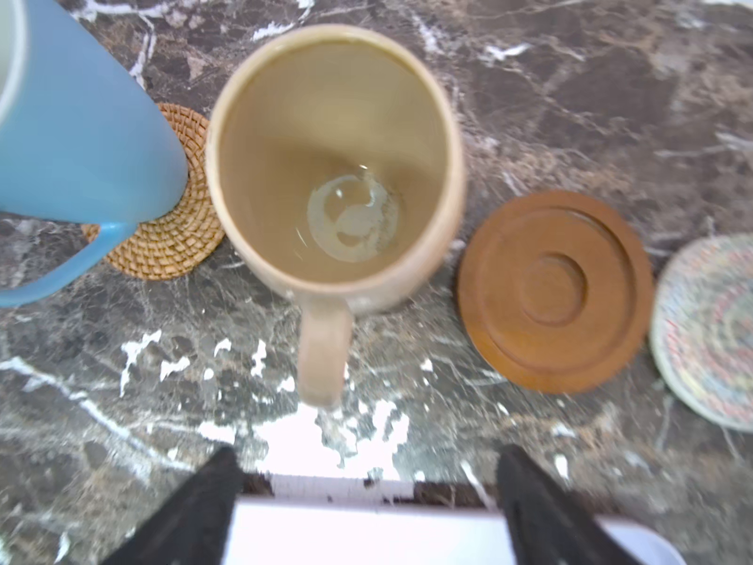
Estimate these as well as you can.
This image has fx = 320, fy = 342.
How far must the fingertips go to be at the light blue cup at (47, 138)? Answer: Roughly 5.8 inches.
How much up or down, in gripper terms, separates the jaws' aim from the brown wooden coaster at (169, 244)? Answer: Offset is 0.7 inches up.
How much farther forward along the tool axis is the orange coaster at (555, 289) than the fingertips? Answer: Approximately 4.0 inches.
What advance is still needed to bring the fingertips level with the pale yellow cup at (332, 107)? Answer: 3.6 inches more.
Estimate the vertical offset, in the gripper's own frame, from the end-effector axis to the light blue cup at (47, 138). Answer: Move 3.1 inches up.
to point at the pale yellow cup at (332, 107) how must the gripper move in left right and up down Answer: About 0.5 inches left and 3.5 inches up.
